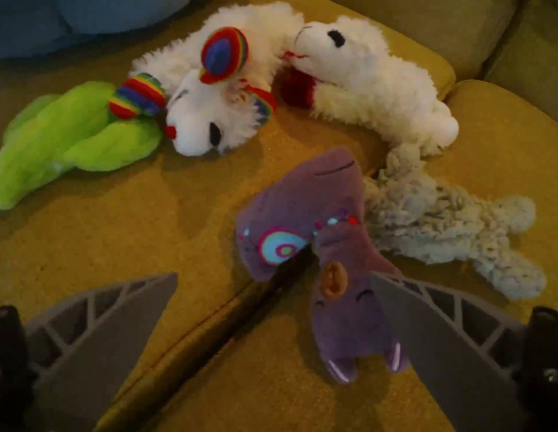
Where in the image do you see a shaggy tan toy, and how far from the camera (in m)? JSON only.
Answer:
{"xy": [440, 223], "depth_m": 0.142}

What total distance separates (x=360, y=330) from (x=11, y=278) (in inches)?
7.06

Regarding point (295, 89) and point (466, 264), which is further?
point (295, 89)

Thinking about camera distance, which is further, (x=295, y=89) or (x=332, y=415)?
(x=295, y=89)

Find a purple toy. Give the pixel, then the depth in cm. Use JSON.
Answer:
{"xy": [310, 220], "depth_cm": 13.8}

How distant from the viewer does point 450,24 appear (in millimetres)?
370

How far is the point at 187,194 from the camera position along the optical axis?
0.180 meters

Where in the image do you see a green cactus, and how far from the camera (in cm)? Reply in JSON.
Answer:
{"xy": [66, 142], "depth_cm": 14.6}

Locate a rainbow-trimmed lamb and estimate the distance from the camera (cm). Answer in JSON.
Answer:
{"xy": [204, 114], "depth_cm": 15.9}

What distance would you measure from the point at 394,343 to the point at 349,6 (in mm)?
510

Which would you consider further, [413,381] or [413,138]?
[413,138]

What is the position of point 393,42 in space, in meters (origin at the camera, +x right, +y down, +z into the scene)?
(0.153, -0.229, 0.346)

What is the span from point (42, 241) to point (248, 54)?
15.6 centimetres

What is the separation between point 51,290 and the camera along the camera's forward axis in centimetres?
13.6

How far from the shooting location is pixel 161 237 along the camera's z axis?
165 mm

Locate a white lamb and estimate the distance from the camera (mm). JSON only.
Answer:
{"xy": [363, 86], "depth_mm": 205}

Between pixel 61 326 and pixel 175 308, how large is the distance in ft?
0.312

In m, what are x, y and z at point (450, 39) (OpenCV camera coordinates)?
(0.263, -0.267, 0.381)

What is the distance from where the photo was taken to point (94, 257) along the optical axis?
5.86 inches

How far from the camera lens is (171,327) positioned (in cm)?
15.6

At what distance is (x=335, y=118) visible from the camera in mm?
230

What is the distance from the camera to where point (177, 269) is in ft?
0.531
